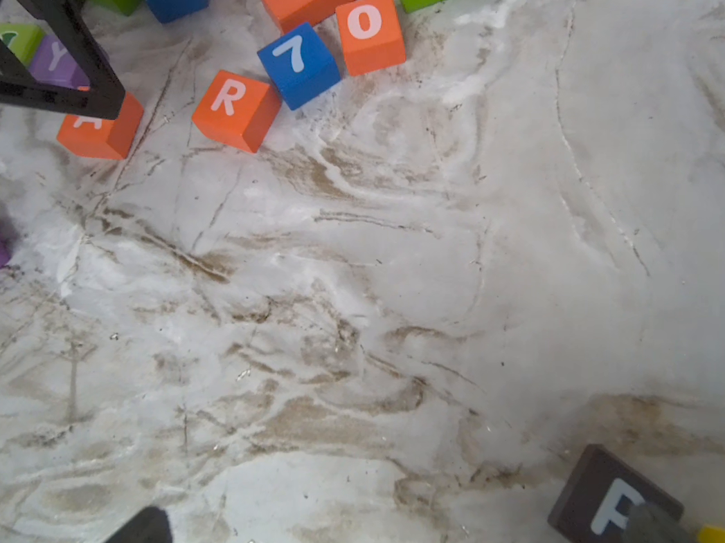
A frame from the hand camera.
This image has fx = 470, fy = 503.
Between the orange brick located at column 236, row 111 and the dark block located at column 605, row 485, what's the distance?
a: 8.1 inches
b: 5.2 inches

a

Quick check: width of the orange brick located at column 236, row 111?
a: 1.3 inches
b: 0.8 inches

a

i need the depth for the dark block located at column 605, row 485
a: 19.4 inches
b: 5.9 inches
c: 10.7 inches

b

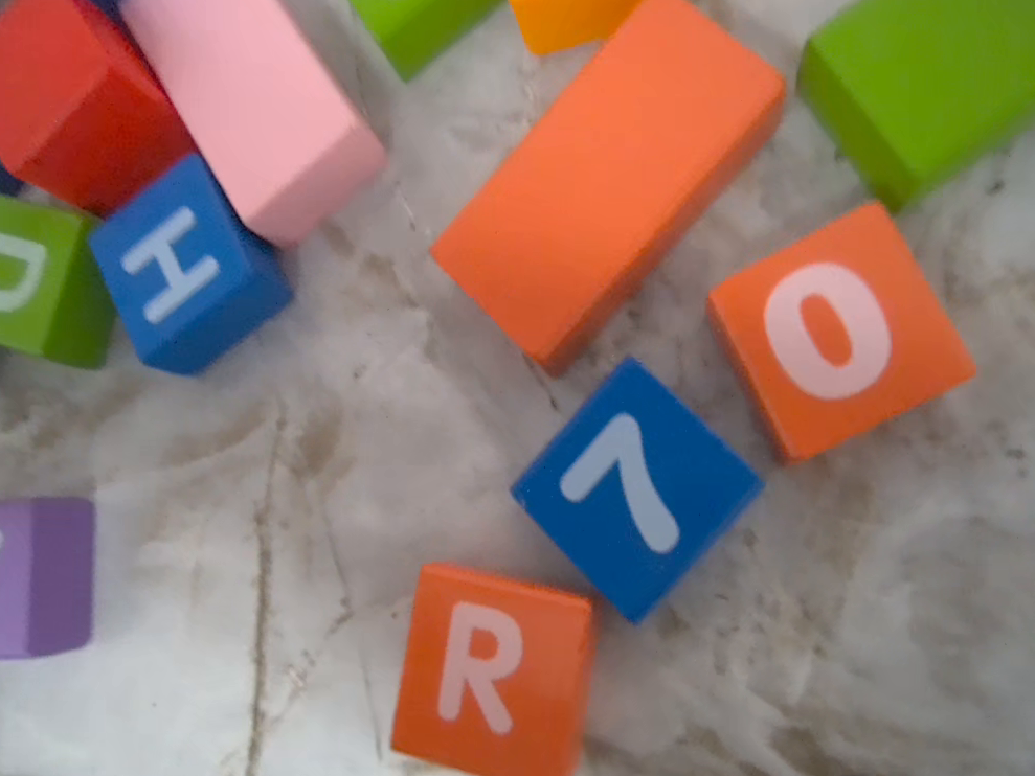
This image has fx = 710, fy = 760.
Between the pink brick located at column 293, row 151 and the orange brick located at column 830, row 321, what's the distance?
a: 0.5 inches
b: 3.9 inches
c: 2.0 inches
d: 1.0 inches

b

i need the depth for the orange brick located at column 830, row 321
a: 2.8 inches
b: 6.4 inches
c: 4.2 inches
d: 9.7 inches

c

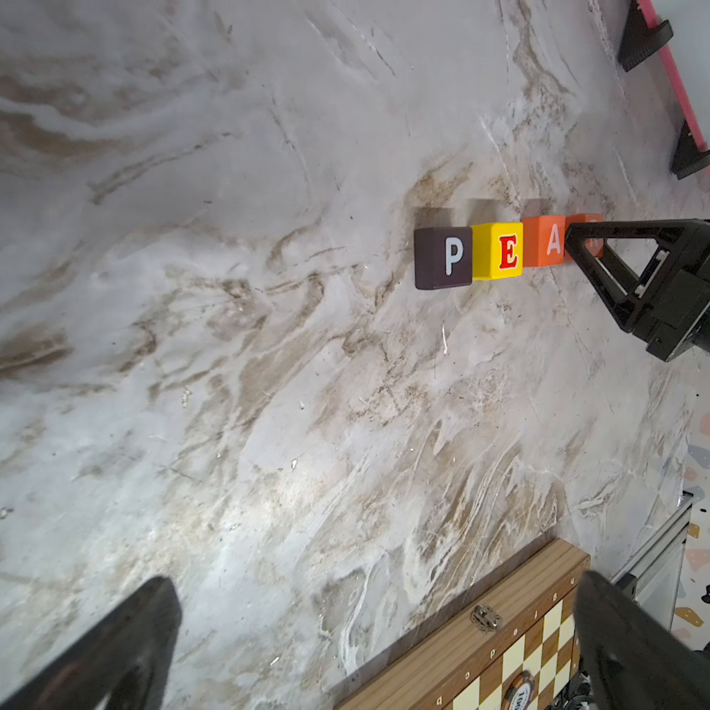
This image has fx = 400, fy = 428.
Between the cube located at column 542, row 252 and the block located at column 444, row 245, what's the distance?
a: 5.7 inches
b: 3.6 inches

b

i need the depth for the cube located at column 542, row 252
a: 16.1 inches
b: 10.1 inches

b

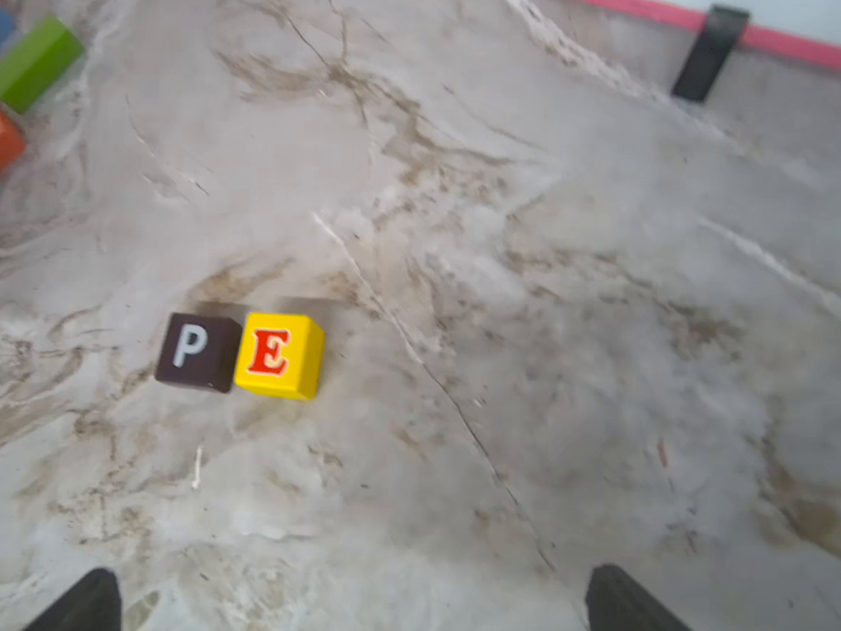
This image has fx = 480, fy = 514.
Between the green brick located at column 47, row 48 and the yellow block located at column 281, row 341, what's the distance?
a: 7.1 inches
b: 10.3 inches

b

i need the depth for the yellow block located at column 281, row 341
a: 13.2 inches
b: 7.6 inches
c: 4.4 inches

b

